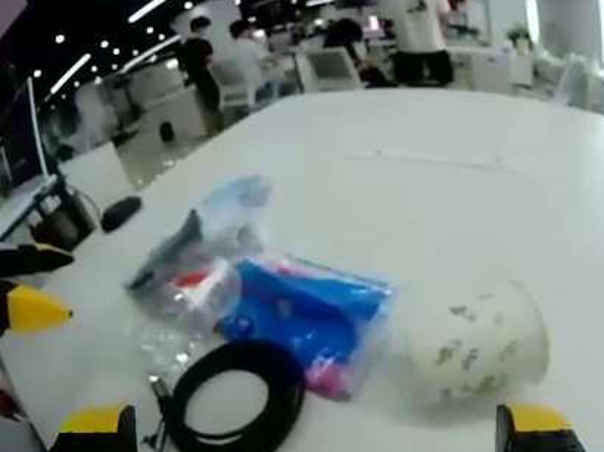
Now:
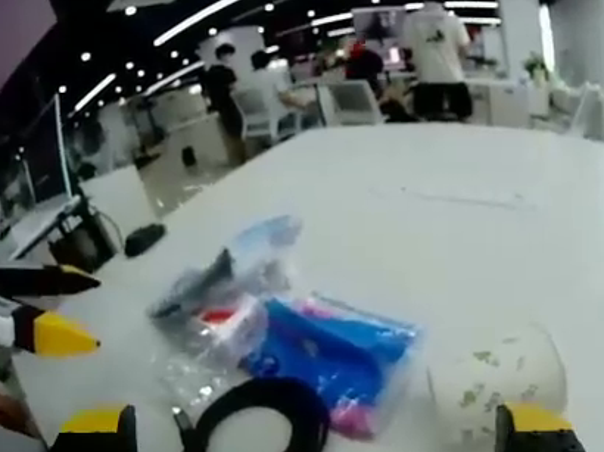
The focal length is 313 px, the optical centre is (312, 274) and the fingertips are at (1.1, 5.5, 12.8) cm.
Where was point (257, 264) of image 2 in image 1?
[228, 227]
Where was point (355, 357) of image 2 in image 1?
[330, 315]
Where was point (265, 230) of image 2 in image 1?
[234, 191]
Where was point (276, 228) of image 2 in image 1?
[245, 190]
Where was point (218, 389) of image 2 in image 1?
[194, 354]
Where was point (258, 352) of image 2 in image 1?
[233, 315]
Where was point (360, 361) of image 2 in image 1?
[335, 320]
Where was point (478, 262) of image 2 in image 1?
[455, 221]
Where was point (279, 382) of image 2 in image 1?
[254, 344]
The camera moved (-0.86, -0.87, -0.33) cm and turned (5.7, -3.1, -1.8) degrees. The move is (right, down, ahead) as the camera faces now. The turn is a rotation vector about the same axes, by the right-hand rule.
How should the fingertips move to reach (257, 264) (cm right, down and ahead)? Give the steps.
In image 1: (228, 227)
Lens distortion: small
Corrected for the turn = (228, 227) rotated by (-5.7, 3.1, 1.8) degrees = (248, 257)
Parallax in x = 248 - 257 = -9 px, too small to triangulate
Depth by eye ~ 26.3 cm
Right of the camera = (x - centre x) * depth / focal length = (257 - 312) * 26.3 / 313 = -4.6 cm
Down from the camera = (y - centre y) * depth / focal length = (264 - 274) * 26.3 / 313 = -0.8 cm
Offset = (right, down, depth) - fingertips = (-4.6, -0.8, 26.3) - (1.1, 5.5, 12.8) = (-5.7, -6.3, 13.5) cm
If I closed now, would that point be between the fingertips? no
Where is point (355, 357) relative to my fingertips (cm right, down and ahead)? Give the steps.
In image 1: (330, 315)
Lens distortion: too large to triangulate
Depth by eye ~ 22.8 cm
Right of the camera ~ 3.2 cm
Down from the camera ~ 6.2 cm
Offset = (right, down, depth) - fingertips = (3.2, 6.2, 22.8) - (1.1, 5.5, 12.8) = (2.1, 0.7, 10.0) cm
If I closed now, would that point be between the fingertips? no
